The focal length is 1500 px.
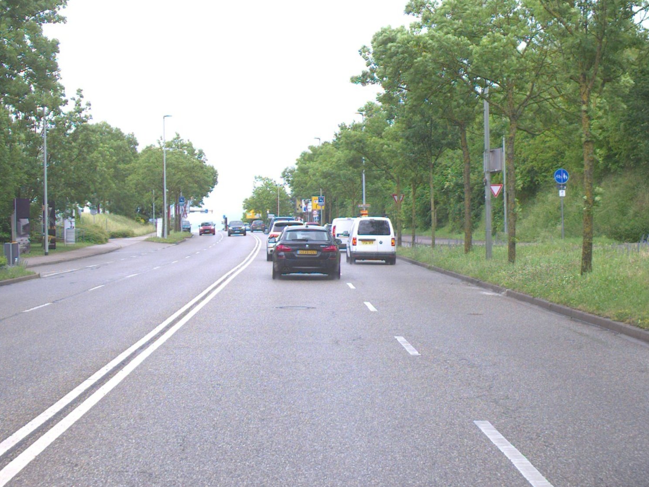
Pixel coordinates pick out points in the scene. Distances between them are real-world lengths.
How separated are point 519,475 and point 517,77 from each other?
108 feet

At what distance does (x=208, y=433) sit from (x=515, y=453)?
7.59 ft

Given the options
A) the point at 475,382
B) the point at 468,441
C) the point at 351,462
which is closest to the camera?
the point at 351,462

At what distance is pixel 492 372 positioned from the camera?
1583 cm

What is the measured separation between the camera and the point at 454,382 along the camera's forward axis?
48.0ft

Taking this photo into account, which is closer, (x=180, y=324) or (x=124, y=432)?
(x=124, y=432)

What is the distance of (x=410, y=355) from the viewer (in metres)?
17.3

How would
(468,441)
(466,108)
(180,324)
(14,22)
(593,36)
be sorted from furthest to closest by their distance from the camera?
(466,108)
(14,22)
(593,36)
(180,324)
(468,441)

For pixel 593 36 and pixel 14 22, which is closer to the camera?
pixel 593 36

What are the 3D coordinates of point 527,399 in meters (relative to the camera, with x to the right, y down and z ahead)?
(1.82, 1.38, 13.46)

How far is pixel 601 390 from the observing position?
14.3m

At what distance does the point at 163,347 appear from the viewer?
1836cm

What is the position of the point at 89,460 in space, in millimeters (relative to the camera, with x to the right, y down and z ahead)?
(-1523, 1400, 9725)

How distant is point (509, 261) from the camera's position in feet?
140

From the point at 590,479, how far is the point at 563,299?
1897 cm

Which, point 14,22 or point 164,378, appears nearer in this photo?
point 164,378

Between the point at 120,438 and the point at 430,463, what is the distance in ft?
7.88

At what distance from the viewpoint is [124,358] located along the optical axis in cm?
1720

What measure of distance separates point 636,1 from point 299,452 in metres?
20.6

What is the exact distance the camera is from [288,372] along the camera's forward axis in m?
15.5

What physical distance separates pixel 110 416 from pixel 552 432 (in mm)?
3510

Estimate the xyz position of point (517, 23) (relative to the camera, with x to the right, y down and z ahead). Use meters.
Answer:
(5.02, -5.69, 39.12)

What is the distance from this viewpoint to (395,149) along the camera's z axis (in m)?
67.5
